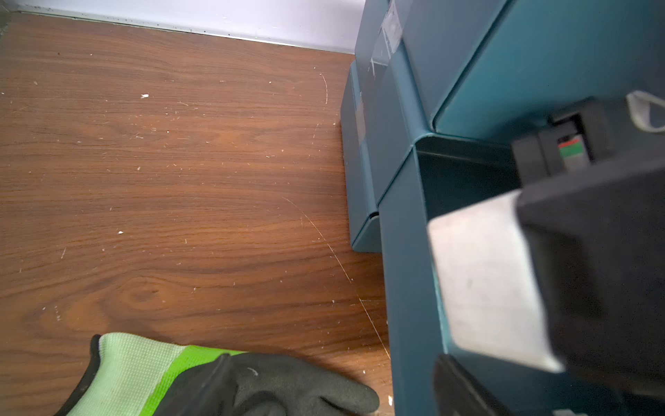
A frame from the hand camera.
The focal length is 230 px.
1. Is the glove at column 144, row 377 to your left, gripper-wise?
Yes.
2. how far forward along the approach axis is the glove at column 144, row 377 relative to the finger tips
Around 40 millimeters.
